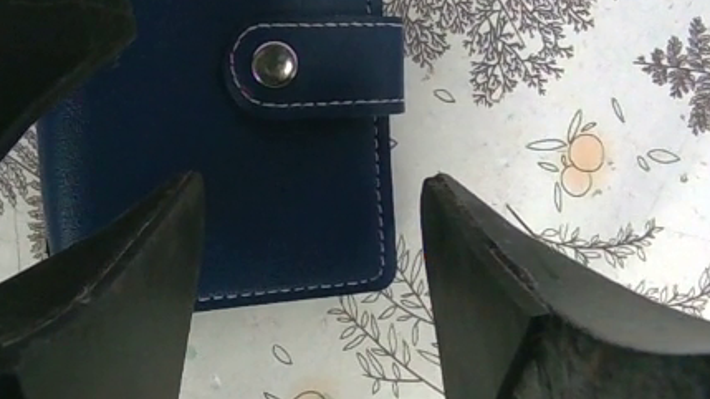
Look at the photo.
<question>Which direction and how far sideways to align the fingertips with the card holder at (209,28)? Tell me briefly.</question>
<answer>Roughly 0.8 inches left for the card holder.</answer>
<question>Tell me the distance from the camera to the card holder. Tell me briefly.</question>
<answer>Somewhere near 5.9 inches.</answer>
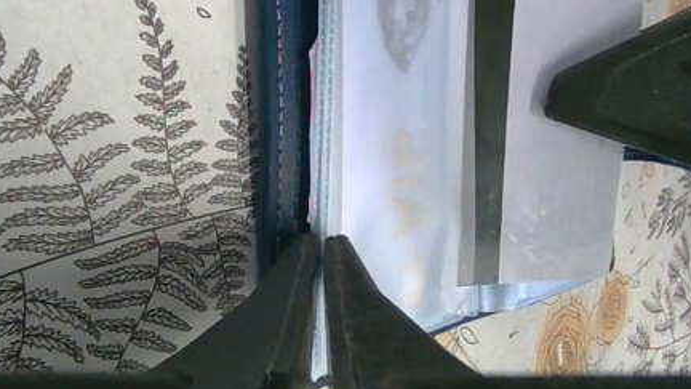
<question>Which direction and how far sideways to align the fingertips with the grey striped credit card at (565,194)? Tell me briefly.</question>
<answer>Roughly 2.7 inches right for the grey striped credit card.</answer>
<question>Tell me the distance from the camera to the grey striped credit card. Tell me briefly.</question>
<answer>Somewhere near 7.7 inches.</answer>
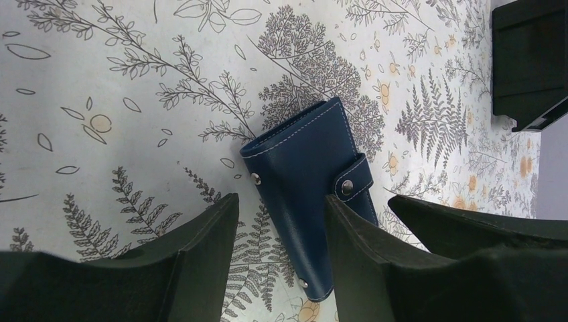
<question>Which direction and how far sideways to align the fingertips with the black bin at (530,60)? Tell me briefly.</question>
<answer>Roughly 12.3 inches right for the black bin at (530,60).</answer>
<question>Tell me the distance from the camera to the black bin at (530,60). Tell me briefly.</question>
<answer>Somewhere near 14.2 inches.</answer>
